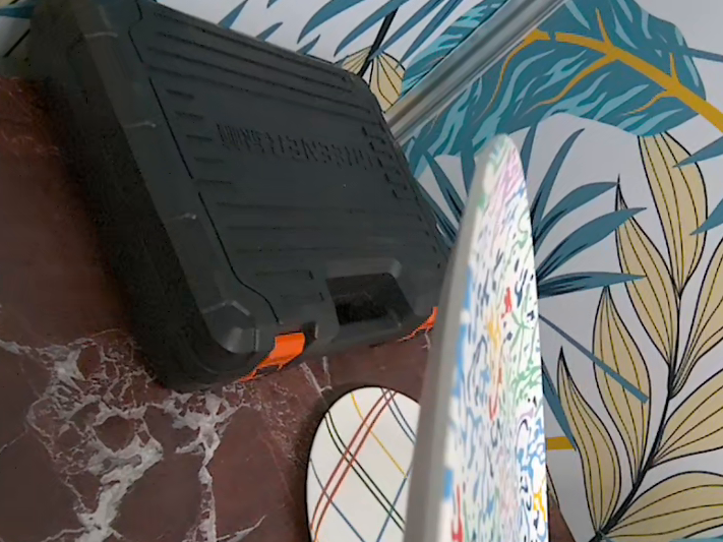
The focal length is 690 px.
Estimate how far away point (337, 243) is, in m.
0.561
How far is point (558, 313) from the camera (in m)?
0.851
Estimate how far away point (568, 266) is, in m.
0.838
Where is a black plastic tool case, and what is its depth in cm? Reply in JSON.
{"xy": [275, 248], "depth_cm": 49.1}
